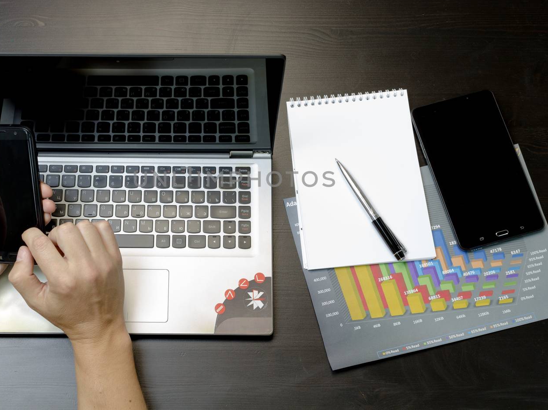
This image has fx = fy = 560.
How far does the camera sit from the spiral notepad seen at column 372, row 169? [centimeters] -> 66.3 centimeters
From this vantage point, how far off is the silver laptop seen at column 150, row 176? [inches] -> 25.5 inches
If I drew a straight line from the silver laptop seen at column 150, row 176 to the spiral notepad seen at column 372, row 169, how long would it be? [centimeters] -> 25.9 centimeters
